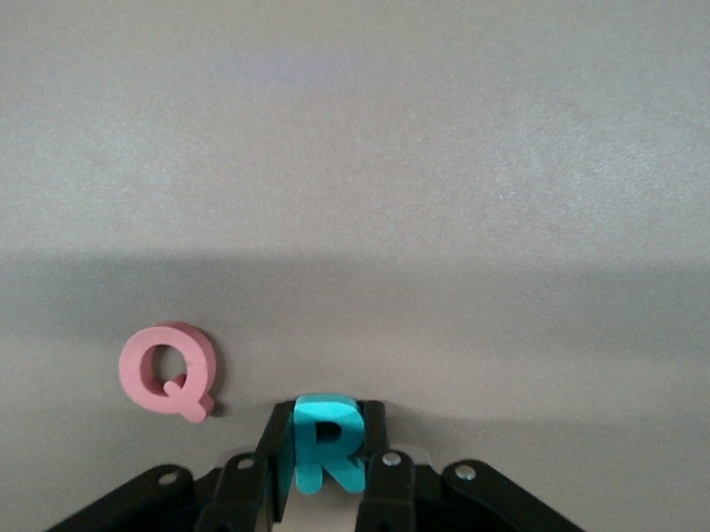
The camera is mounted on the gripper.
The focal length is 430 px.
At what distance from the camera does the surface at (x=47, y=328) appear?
16.2 centimetres
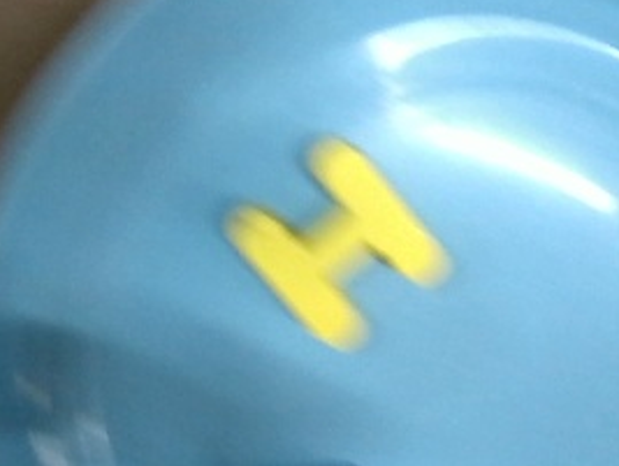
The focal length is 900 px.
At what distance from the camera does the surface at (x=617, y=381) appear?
19.1 centimetres
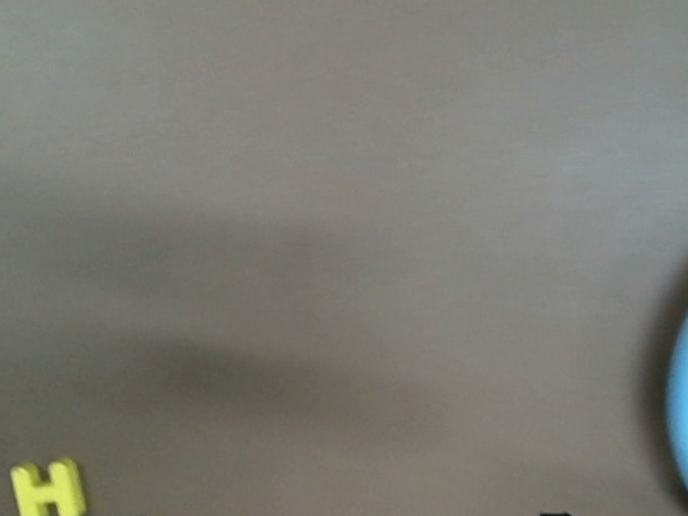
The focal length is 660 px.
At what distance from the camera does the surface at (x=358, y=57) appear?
32.1 centimetres
